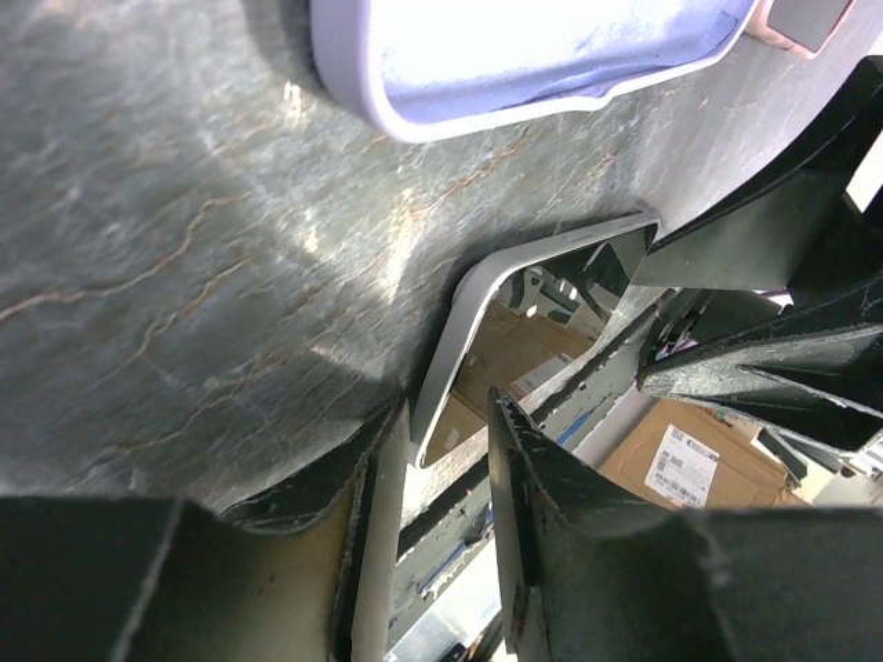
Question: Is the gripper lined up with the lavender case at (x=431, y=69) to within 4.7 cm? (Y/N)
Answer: N.

